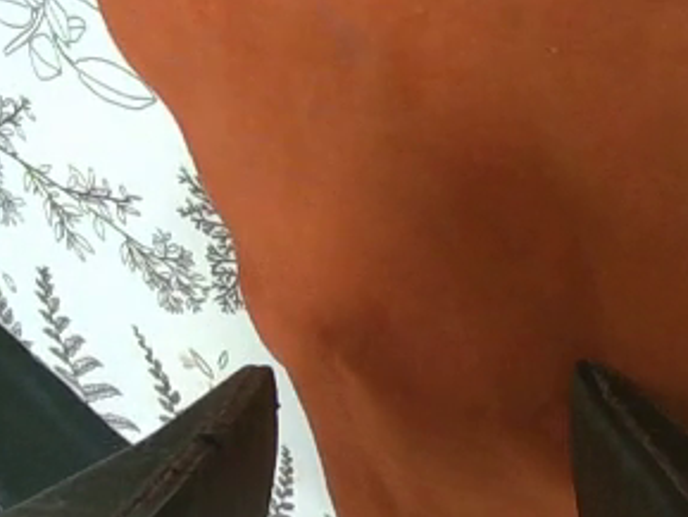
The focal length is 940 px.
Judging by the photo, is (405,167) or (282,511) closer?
(405,167)

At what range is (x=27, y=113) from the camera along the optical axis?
204 millimetres

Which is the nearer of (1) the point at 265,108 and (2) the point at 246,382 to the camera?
(2) the point at 246,382

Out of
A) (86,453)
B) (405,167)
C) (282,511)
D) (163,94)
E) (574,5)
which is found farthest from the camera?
(86,453)

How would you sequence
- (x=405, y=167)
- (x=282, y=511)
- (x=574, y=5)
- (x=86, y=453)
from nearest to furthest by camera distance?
(x=574, y=5) → (x=405, y=167) → (x=282, y=511) → (x=86, y=453)

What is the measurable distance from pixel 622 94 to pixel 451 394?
0.06m

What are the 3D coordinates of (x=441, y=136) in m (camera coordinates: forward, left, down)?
(0.139, -0.015, -0.018)

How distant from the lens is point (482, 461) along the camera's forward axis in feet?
0.51

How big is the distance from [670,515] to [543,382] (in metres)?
0.06

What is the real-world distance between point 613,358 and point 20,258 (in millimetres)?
146

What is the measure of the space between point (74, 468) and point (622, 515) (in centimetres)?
17.5

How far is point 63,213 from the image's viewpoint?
0.21 metres

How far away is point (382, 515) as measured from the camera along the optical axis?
0.575 feet

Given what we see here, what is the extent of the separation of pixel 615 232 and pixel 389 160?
0.04 meters

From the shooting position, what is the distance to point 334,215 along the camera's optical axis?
6.14 inches

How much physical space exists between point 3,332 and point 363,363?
12.1cm

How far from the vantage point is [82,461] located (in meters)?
0.24

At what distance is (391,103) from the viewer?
0.466 ft

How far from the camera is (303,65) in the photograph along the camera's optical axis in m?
0.15

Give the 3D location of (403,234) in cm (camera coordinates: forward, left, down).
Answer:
(14.9, -1.0, -0.4)

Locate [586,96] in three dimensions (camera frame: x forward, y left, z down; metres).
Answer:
(0.125, -0.033, -0.022)

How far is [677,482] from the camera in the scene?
9.2cm
